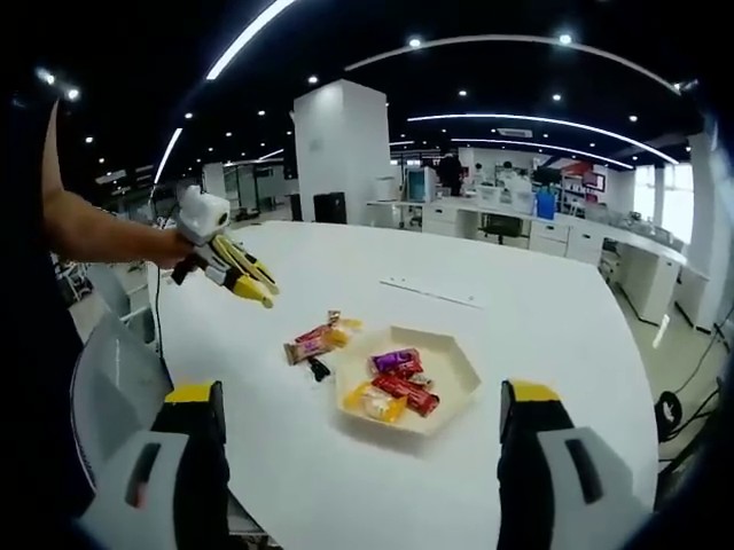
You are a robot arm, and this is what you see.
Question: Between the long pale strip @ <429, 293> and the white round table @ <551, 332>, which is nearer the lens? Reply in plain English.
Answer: Comparing the white round table @ <551, 332> with the long pale strip @ <429, 293>, the nearer to the camera is the white round table.

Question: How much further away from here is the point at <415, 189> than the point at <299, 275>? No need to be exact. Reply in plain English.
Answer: From the camera, the point at <415, 189> is more distant than the point at <299, 275> by 1.71 m.

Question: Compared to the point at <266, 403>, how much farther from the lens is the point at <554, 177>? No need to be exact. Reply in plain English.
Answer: The point at <554, 177> is more remote from the camera than the point at <266, 403> by 3.47 m.

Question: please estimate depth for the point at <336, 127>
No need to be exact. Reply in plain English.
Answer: The point at <336, 127> sits 2.73 m from the camera.

